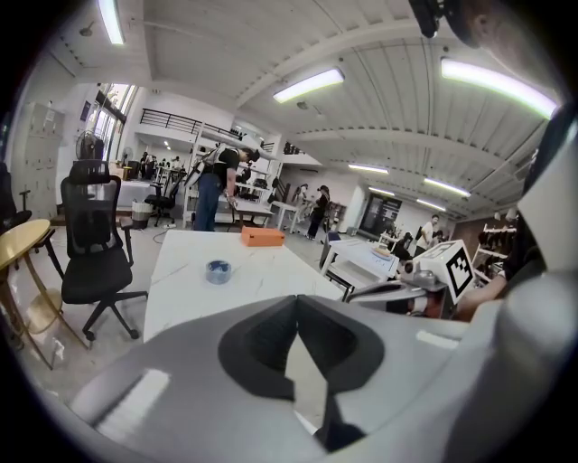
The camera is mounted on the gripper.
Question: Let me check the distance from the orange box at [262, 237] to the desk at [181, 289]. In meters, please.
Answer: About 0.511 meters.

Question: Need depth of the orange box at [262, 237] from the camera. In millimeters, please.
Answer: The depth is 797 millimeters.

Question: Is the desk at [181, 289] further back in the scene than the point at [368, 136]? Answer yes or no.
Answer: No

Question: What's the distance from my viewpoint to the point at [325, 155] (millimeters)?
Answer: The camera is 4324 millimeters from the point at [325, 155].

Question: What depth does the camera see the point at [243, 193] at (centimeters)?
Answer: The camera is 369.2 centimeters from the point at [243, 193].

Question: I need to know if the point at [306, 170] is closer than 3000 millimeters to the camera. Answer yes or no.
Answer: No

